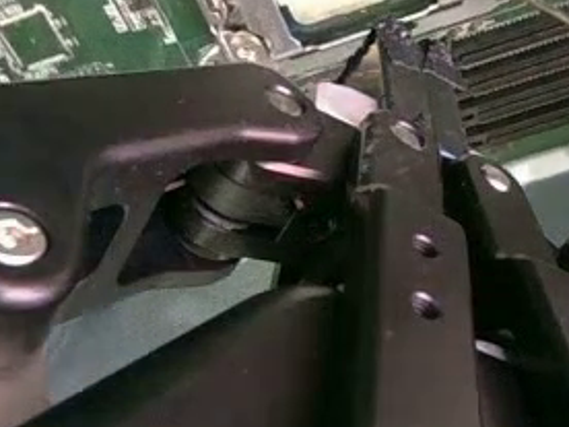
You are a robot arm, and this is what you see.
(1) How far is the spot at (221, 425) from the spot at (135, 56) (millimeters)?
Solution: 182 mm or so.
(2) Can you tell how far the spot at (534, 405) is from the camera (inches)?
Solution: Approximately 3.4 in.
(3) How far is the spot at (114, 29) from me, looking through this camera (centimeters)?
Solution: Somewhere near 23.1 cm.
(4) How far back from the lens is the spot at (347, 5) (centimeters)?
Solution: About 21.4 cm from the camera.
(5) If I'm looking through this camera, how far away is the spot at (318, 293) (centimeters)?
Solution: Depth: 8.8 cm.
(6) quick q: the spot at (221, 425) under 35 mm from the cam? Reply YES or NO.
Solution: NO.
